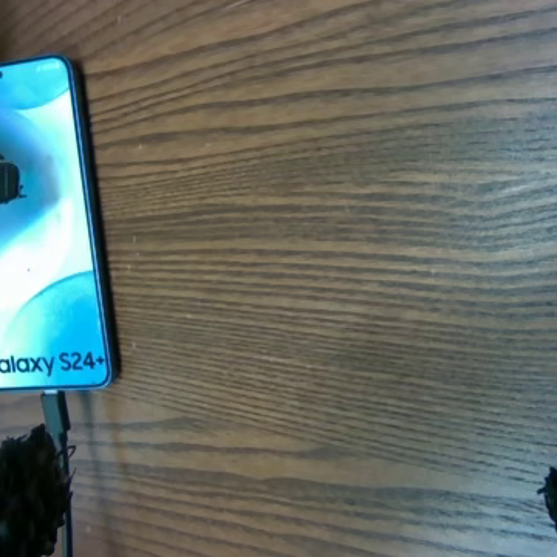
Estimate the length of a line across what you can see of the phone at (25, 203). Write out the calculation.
True size ≈ 15.8 cm
Opposite edges: (3, 64), (54, 388)
Apparent size = √((54 - 3)² + (388 - 64)²) = 328 px
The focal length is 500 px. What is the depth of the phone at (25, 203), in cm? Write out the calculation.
Depth = focal length × true size / apparent size = 500 × 15.8 / 328 = 24.1 cm
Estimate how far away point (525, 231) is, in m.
0.14
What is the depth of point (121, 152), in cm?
22.6
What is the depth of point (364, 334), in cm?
17.2
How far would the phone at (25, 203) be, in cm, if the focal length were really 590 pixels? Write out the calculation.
Depth = focal length × true size / apparent size = 590 × 15.8 / 328 = 28.4 cm
